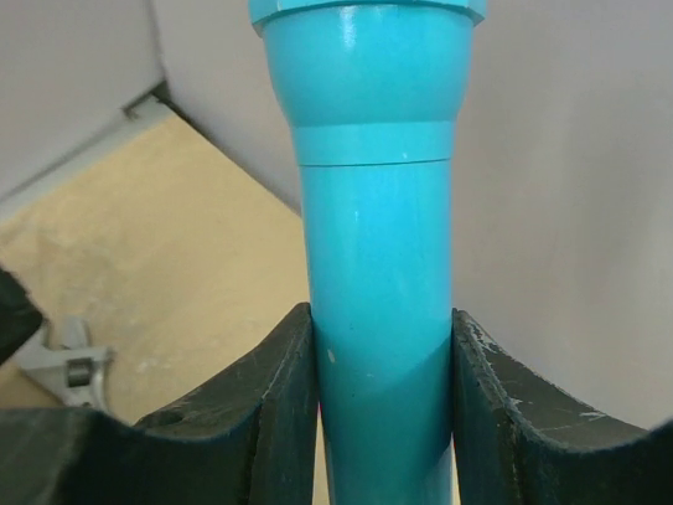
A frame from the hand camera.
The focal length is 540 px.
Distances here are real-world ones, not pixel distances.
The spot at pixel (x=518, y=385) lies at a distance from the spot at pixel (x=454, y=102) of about 0.056 meters.
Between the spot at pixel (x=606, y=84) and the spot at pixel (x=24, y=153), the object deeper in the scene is the spot at pixel (x=24, y=153).
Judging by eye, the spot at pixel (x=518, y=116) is 0.291 meters from the camera.
